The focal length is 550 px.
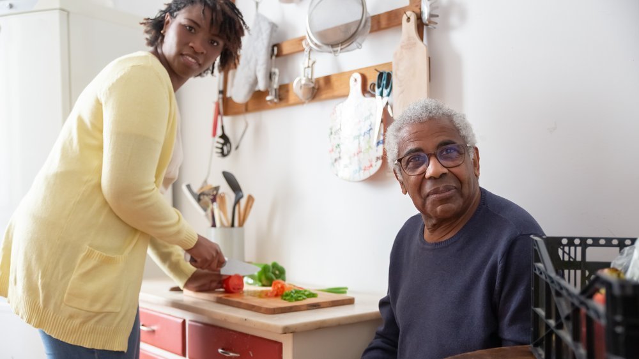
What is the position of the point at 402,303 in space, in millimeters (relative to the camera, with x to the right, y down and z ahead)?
(186, 276, 1223)

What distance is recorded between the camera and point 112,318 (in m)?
1.20

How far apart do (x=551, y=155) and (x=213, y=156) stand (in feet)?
4.64

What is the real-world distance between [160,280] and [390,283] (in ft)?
3.53

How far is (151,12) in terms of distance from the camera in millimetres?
2547

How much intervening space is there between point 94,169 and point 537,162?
1.02 meters

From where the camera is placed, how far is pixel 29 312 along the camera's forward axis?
117cm

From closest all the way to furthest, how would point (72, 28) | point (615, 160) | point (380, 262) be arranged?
point (615, 160)
point (380, 262)
point (72, 28)

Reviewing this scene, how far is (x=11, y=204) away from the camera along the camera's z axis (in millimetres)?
2025

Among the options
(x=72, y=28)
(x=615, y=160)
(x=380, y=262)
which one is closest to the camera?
(x=615, y=160)

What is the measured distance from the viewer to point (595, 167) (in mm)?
1186

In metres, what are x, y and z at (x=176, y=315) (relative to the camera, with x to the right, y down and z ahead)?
(-0.41, 0.39, 1.57)

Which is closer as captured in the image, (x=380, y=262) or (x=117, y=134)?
(x=117, y=134)

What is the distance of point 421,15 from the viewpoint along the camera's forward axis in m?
1.51

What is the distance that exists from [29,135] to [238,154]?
2.50 ft

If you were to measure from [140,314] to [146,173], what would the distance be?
2.34 ft

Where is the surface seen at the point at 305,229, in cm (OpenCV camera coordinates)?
(-5, 18, 193)

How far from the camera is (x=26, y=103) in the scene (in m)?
2.02

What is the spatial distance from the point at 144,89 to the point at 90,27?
1066 mm

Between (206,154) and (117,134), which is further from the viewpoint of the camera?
(206,154)

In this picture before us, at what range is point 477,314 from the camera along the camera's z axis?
1.05 meters

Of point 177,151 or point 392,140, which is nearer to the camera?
point 392,140

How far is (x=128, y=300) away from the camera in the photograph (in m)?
1.25
